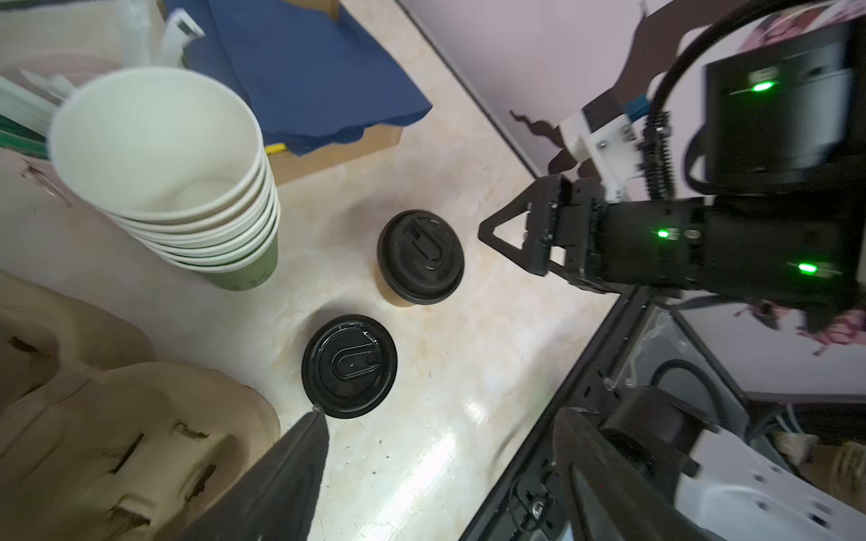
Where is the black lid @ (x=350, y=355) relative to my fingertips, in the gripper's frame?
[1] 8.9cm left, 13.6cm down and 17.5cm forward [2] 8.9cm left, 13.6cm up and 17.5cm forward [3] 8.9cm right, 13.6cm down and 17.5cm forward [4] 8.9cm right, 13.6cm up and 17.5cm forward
1
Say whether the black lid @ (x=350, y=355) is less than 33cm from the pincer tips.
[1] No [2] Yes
2
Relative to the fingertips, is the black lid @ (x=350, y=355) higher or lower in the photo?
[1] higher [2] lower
1
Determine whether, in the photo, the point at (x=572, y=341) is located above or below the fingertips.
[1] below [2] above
2
